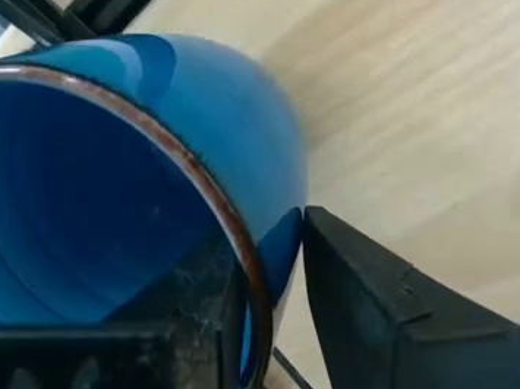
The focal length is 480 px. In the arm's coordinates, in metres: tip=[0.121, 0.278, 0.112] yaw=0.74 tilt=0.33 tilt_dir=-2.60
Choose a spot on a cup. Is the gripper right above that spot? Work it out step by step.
Cup: at (112, 227)
Spot straight below the gripper: (329, 133)
Gap right in the image ≈ -0.057 m
Gap up in the image ≈ -0.017 m
Image right, in the arm's axes = (cos(yaw), sin(yaw)) = (cos(0.74), sin(0.74)) = (0.738, 0.674)
Image up, in the arm's axes = (-sin(yaw), cos(yaw)) = (-0.674, 0.738)
Move = gap right * image right + gap up * image up = -0.057 * (0.738, 0.674) + (-0.017) * (-0.674, 0.738) = (-0.031, -0.051) m
New position = tip + move = (0.121, 0.278) + (-0.031, -0.051) = (0.090, 0.227) m
Length of the move = sqrt((-0.031)^2 + (-0.051)^2) = 0.060 m
Lined up (within 0.02 m)? 0.060 >= 0.02, so no
